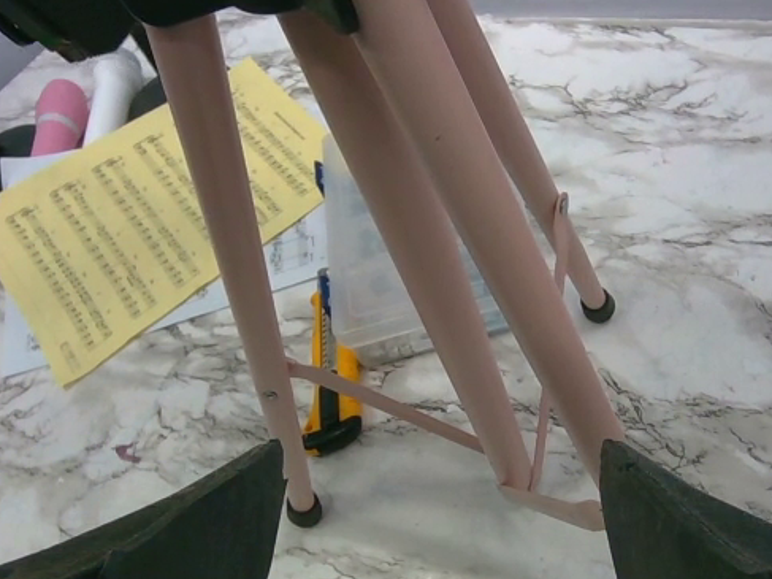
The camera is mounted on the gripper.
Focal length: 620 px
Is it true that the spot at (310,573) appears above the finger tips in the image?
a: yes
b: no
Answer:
b
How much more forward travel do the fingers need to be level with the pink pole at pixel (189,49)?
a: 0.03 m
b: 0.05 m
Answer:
b
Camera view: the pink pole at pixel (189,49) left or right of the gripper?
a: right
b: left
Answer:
b
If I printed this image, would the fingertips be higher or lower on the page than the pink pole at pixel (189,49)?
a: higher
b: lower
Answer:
b
